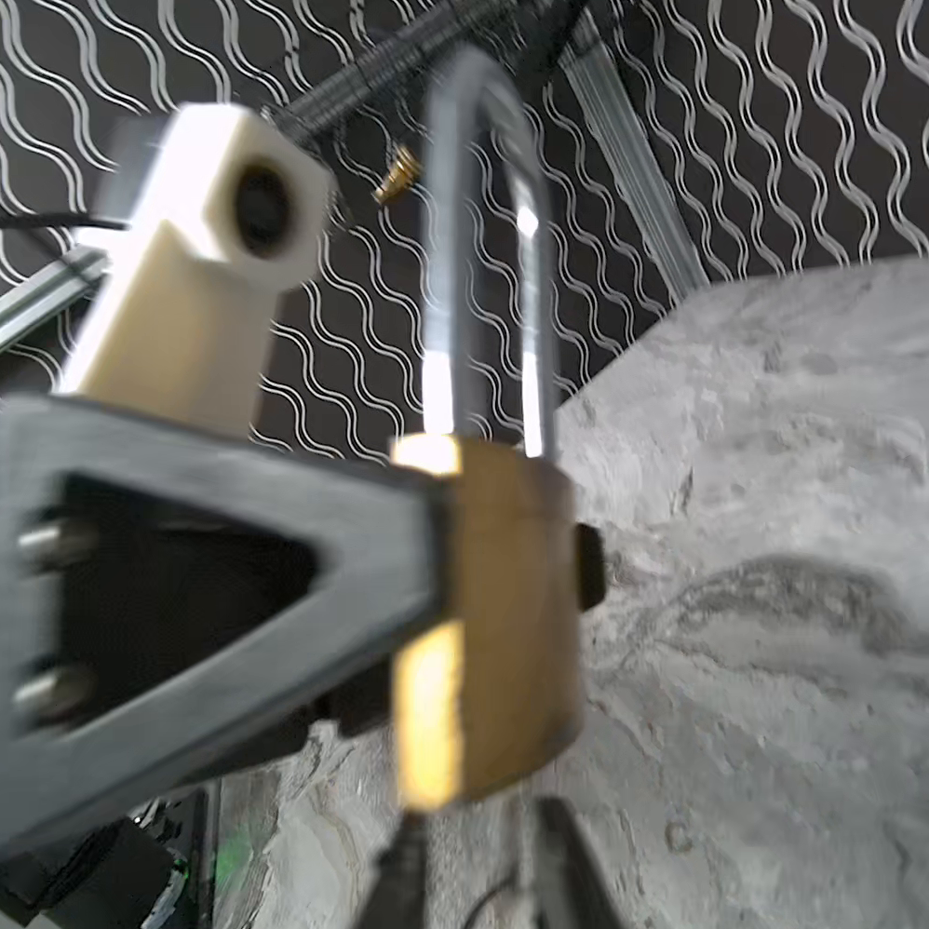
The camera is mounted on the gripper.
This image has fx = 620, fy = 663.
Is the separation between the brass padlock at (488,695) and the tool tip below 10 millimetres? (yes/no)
No.
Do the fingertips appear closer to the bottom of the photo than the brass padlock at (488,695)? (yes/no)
Yes.
